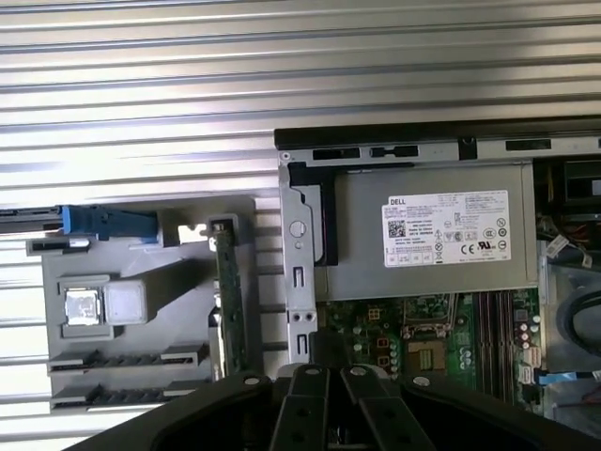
**Question:** checking depth order, pixel (408, 135) or pixel (142, 354) nearer the camera?
A. pixel (408, 135)
B. pixel (142, 354)
**Answer:** A. pixel (408, 135)

**Question:** Could you estimate how much farther pixel (265, 259) is from the camera than pixel (383, 178)?
A. 2.9 inches
B. 1.4 inches
C. 6.2 inches
**Answer:** C. 6.2 inches

**Question:** How far does pixel (271, 122) lie from the point of view of this shot?
A. 10.3 inches
B. 14.8 inches
**Answer:** B. 14.8 inches

